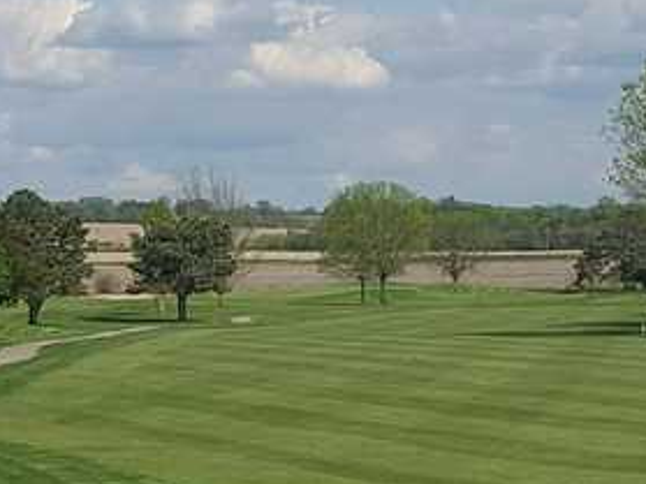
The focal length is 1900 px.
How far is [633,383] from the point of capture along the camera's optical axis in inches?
1844

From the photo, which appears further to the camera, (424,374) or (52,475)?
(424,374)

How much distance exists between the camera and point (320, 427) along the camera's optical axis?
37.9 metres

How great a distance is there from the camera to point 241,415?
134ft

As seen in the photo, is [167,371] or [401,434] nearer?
[401,434]

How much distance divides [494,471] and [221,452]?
5.99 m

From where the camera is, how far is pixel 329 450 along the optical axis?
111ft

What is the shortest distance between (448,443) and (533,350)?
27768 millimetres

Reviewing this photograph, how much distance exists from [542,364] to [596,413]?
14972mm

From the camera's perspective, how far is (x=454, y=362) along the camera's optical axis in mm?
55333

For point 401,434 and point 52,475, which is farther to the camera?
point 401,434

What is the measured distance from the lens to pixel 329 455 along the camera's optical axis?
3303cm

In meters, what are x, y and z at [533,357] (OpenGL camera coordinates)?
(6.44, -3.54, -57.91)

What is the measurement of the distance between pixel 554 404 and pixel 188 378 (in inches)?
524

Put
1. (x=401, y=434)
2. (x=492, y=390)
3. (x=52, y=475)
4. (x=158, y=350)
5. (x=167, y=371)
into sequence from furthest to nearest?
(x=158, y=350)
(x=167, y=371)
(x=492, y=390)
(x=401, y=434)
(x=52, y=475)

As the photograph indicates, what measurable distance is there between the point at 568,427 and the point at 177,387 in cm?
1475

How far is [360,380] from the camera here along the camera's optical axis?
4867cm

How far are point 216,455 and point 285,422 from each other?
5.38m

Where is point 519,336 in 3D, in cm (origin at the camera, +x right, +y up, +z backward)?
(771, -372, -7423)

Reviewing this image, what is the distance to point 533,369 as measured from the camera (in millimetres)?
52449

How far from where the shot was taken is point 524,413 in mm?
39854

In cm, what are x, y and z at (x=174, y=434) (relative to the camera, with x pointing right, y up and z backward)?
(-295, -382, -3784)

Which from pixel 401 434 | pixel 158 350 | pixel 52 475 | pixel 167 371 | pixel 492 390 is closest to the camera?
pixel 52 475
